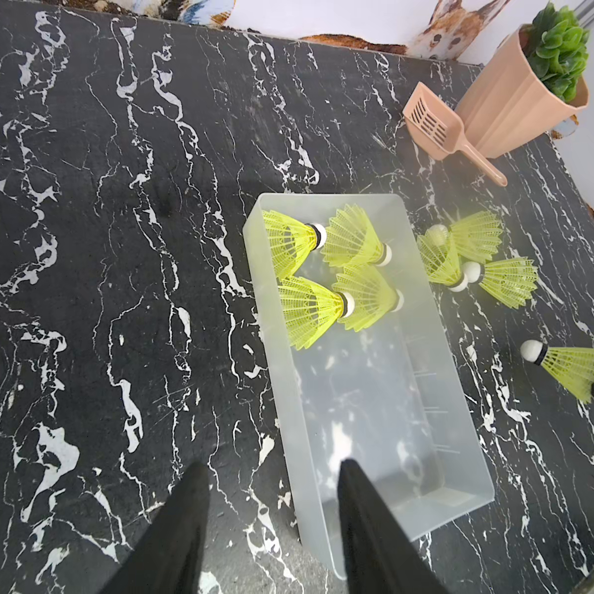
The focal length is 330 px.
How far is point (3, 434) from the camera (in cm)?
23.4
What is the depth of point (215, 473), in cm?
27.3
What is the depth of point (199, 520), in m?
0.084
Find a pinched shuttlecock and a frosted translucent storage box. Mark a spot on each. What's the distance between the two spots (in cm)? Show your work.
Pinched shuttlecock: pixel (294, 238), depth ≈ 30.0 cm
Frosted translucent storage box: pixel (367, 392), depth ≈ 34.2 cm
Difference in the image plane ≈ 16.2 cm
Depth difference = 34.2 - 30.0 = 4.2 cm
Total distance = √(difference in the image plane² + depth difference²) = √(16.2² + 4.2²) = 16.7 cm
